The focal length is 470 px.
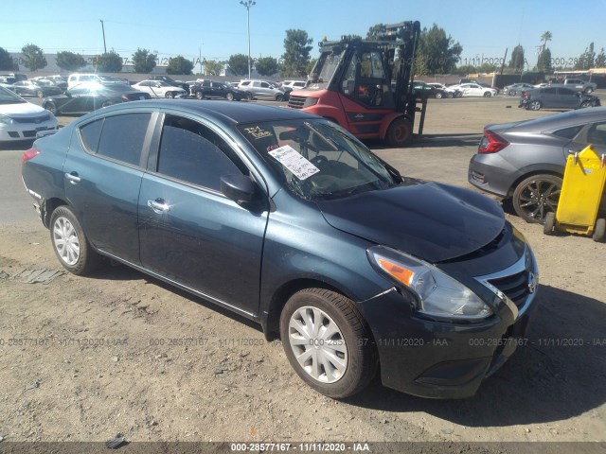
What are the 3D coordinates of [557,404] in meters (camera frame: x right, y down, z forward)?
(1.53, 1.07, 2.84)

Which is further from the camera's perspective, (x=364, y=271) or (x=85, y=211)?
(x=85, y=211)

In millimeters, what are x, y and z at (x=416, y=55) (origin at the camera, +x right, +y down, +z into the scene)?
(3237, -4916, 13484)

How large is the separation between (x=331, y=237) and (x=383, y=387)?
1.06m

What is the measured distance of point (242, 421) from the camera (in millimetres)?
2668

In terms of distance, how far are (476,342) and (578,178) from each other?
12.9 feet

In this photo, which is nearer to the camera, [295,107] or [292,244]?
[292,244]

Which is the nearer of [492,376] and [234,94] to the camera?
[492,376]

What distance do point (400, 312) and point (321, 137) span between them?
1.85 meters

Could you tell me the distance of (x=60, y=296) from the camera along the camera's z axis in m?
4.11

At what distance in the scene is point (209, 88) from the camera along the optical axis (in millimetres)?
37000

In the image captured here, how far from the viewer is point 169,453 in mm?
2432

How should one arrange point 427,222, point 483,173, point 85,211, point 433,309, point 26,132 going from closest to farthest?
point 433,309
point 427,222
point 85,211
point 483,173
point 26,132

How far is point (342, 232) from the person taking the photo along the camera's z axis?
2729 mm

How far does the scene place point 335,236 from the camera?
2.71m

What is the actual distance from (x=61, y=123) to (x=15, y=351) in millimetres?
15617

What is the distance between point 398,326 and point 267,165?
134 cm

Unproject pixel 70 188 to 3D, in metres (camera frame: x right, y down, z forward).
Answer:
(-2.07, -0.34, 4.21)

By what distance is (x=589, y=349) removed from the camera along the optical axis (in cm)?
341

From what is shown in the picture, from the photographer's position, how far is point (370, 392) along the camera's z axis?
2939 millimetres

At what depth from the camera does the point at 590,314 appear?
3.89m

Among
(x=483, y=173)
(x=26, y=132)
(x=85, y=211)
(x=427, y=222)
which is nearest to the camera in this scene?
(x=427, y=222)

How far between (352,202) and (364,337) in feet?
2.94
